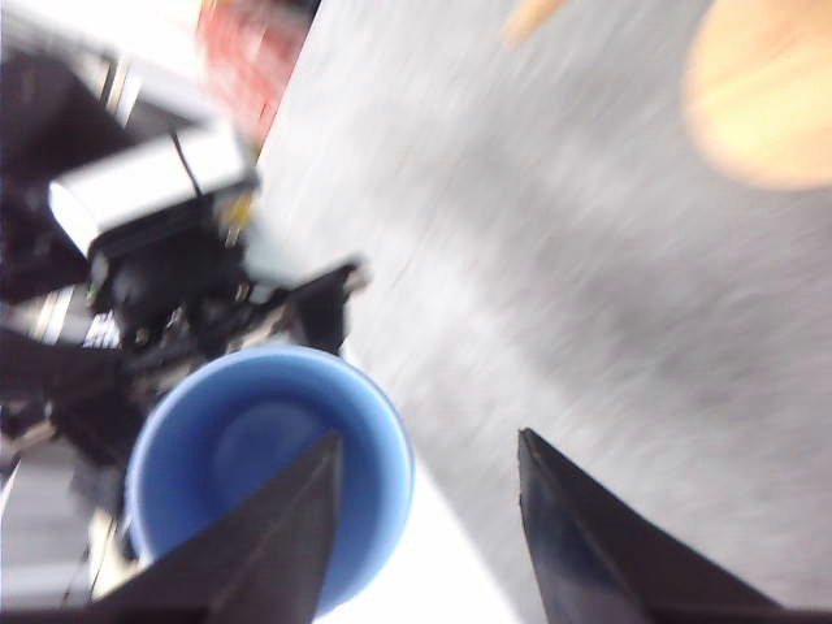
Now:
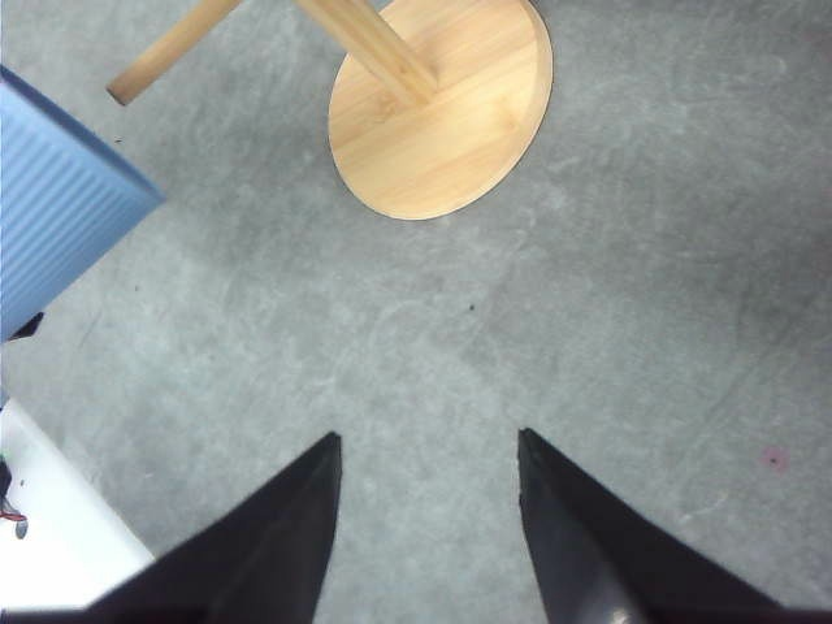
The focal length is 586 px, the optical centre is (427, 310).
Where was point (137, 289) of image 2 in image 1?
[447, 241]
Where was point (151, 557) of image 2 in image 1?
[437, 495]
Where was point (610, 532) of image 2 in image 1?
on the gripper
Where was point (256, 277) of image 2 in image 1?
[573, 241]
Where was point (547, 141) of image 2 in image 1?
out of view
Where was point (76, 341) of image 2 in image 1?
[388, 283]
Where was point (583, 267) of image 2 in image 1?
out of view
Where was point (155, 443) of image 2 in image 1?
[451, 390]
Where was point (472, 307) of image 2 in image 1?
out of view
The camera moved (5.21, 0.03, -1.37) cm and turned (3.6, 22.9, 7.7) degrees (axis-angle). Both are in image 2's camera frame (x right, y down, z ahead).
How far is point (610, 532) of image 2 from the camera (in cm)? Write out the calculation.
Match in image 1: it moves with the camera, so can't triangulate
Estimated depth ~ 8.4 cm
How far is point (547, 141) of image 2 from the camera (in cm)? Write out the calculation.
Match in image 1: out of view, so can't triangulate
Estimated depth ~ 32.3 cm
